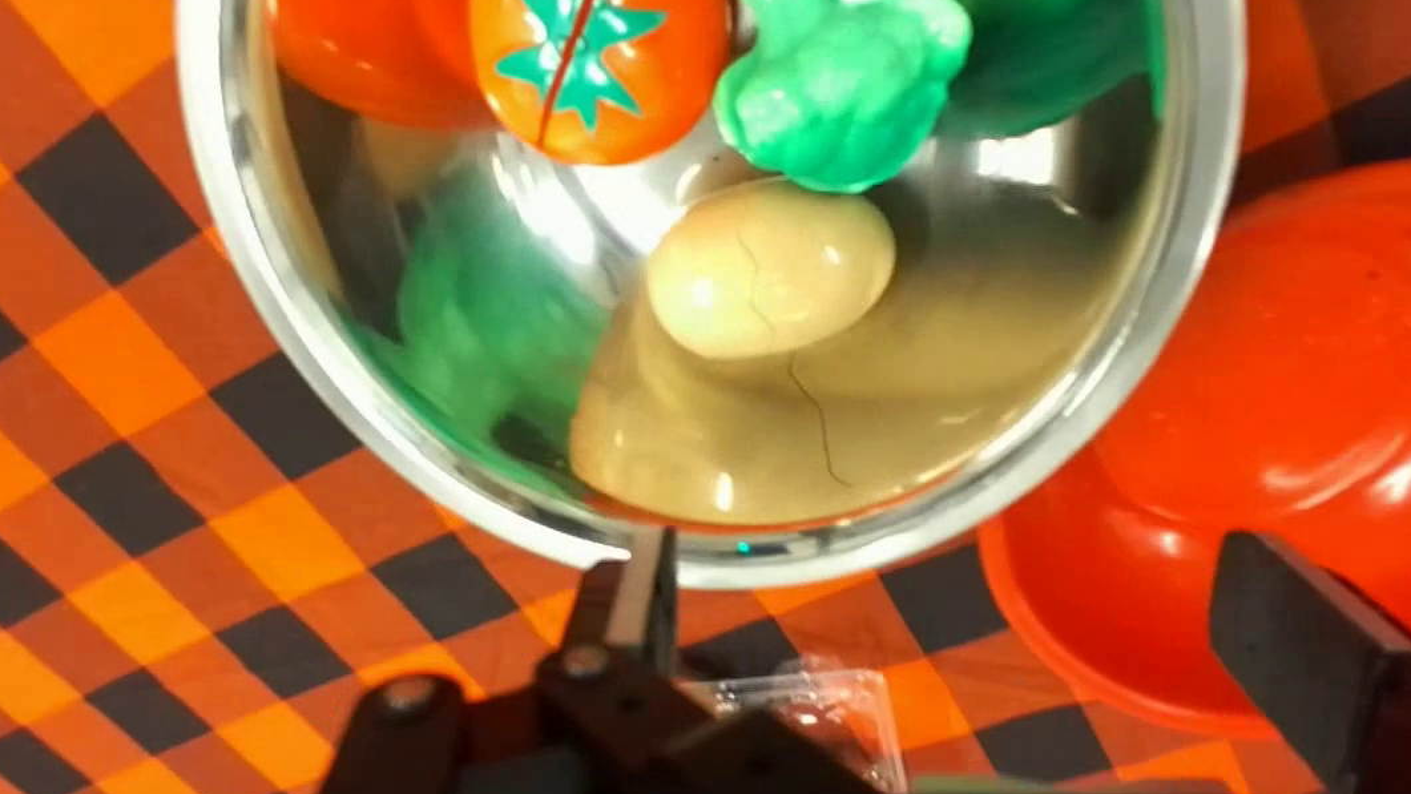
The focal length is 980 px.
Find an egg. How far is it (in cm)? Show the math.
Position in the image: (777, 269)
Endpoints: (649, 305), (890, 229)
Apparent span = √((890 - 649)² + (305 - 229)²) = 253 px
True span ≈ 6.4 cm
Distance = focal length × true span / apparent span = 980 × 6.4 / 253 = 24.8 cm
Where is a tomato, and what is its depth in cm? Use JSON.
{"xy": [668, 87], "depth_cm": 22.1}
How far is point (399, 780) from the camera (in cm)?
9.5
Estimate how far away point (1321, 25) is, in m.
0.227
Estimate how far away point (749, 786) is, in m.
0.089
